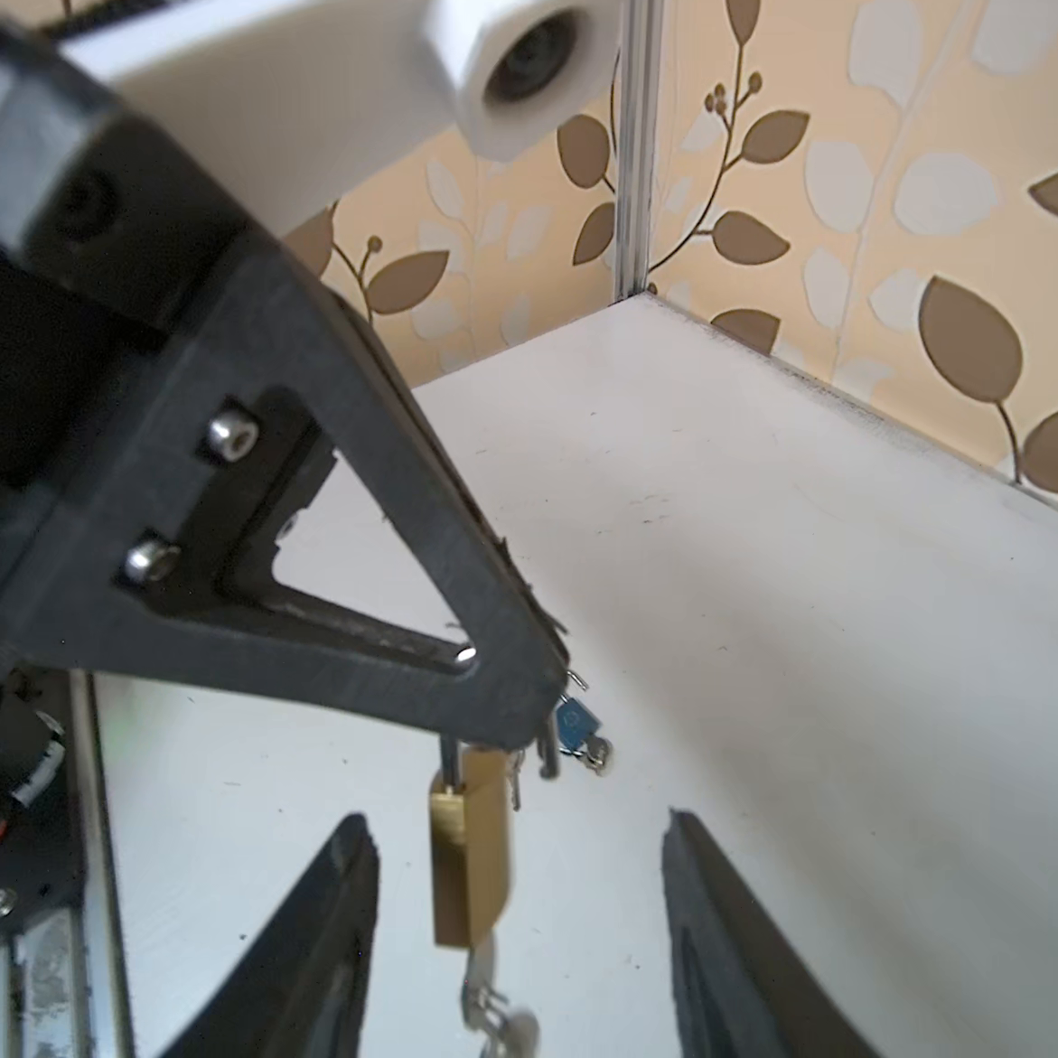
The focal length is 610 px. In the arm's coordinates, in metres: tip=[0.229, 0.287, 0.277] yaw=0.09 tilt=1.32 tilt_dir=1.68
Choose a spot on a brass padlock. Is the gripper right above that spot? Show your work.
Brass padlock: pixel (465, 811)
Where the gripper would land: (519, 892)
Error right in the image ≈ -0.007 m
Error up in the image ≈ 0.007 m
Image right, in the arm's axes = (cos(yaw), sin(yaw)) = (cos(0.09), sin(0.09)) = (0.996, 0.090)
Image up, in the arm's axes = (-sin(yaw), cos(yaw)) = (-0.090, 0.996)
Move = error right · image right + error up · image up = -0.007 · (0.996, 0.090) + 0.007 · (-0.090, 0.996) = (-0.008, 0.006) m
Goal = tip + move = (0.229, 0.287) + (-0.008, 0.006) = (0.221, 0.293) m
Length of the move = √((-0.008)² + 0.006²) = 0.010 m
Lined up (within 0.02 m)? 0.010 < 0.02, so yes
